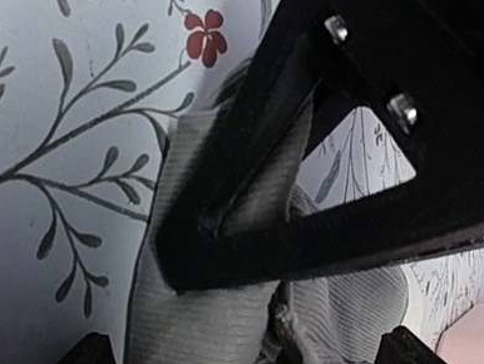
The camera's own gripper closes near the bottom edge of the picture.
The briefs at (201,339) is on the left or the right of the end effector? Hmm, left.
